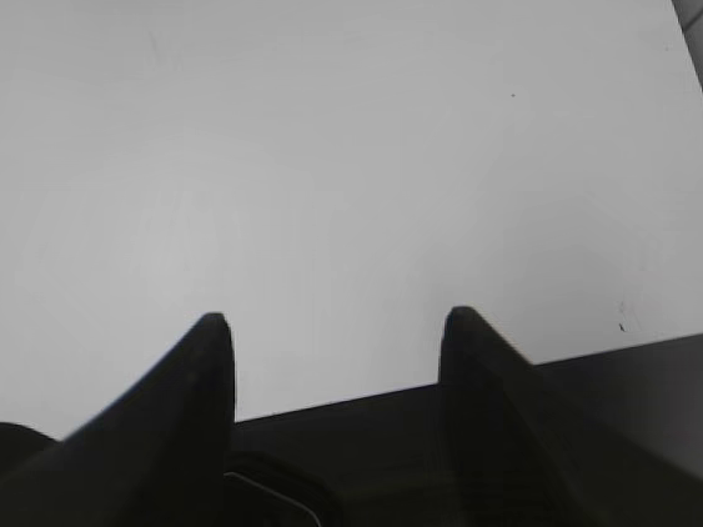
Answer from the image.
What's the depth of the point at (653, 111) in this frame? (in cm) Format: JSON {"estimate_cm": 36.6}
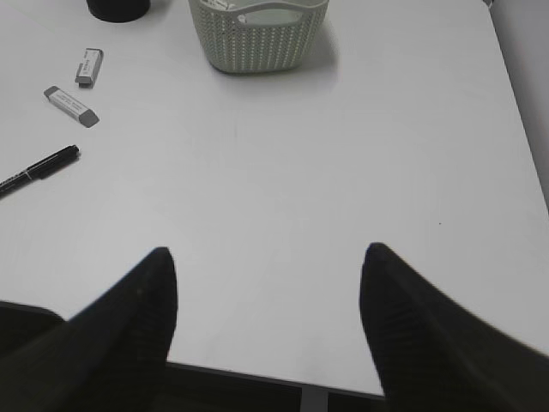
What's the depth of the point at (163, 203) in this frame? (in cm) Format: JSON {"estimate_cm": 38.5}
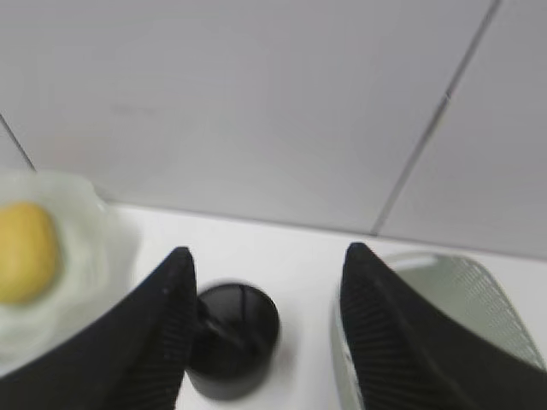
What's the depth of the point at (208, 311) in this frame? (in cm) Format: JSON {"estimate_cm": 34.7}
